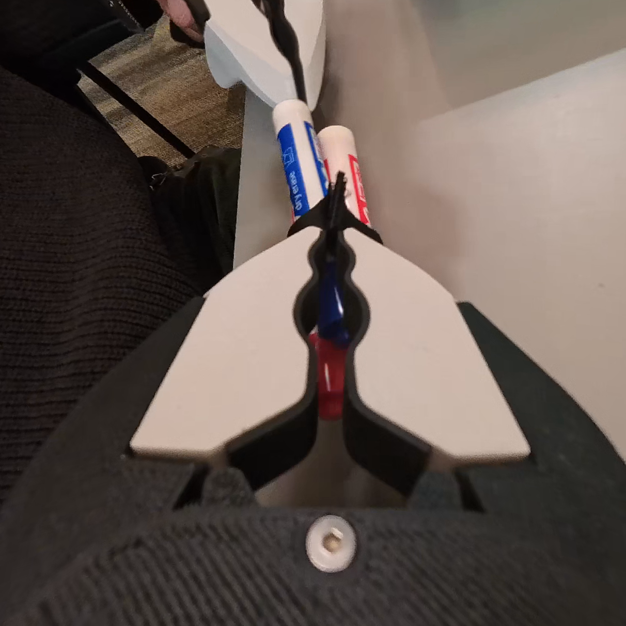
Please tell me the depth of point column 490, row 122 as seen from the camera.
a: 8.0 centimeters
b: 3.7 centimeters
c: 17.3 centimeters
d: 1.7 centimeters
c
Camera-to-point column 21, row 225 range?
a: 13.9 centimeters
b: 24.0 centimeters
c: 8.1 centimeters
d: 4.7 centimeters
b
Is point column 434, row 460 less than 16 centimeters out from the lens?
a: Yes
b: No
a
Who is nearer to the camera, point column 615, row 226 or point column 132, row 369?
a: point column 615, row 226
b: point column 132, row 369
b
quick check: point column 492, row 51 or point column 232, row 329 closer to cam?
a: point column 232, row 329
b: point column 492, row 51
a
